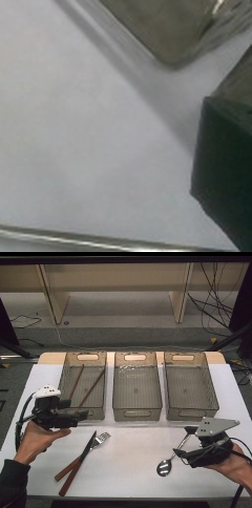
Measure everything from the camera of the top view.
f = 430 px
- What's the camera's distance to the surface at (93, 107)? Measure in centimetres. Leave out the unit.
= 23.2
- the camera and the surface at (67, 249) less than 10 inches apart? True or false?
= true
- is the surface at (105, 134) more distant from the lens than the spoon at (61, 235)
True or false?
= true
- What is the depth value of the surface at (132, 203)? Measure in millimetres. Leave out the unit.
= 212
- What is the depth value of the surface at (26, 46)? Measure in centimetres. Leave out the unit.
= 23.9
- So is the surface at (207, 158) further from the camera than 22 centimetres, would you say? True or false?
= false
